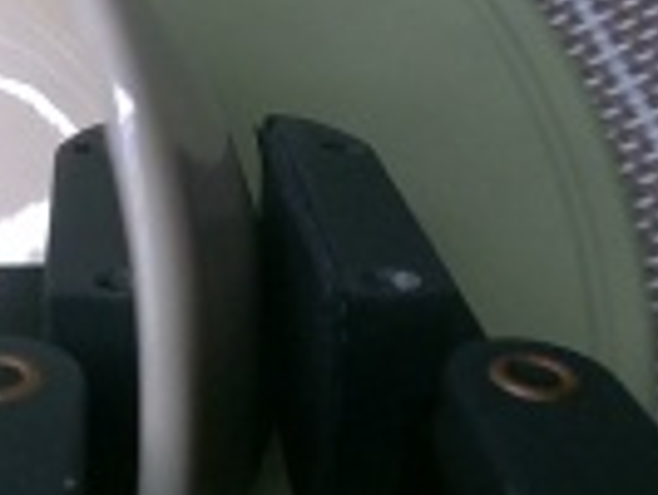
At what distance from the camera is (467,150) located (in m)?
0.122

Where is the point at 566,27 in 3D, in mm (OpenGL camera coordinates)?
(26, 25, -125)

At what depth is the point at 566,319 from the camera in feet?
0.392

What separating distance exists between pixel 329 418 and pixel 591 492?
19 millimetres

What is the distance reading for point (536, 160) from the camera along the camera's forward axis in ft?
0.396

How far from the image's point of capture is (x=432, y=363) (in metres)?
0.078

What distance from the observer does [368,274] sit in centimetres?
7.8

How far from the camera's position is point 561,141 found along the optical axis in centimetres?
12.0

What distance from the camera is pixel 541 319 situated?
0.120 m

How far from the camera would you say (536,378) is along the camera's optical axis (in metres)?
0.075

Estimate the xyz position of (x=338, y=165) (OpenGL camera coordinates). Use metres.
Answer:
(0.001, 0.007, -0.093)

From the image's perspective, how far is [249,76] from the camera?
129mm

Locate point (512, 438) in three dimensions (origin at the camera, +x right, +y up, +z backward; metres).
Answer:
(0.010, -0.011, -0.069)
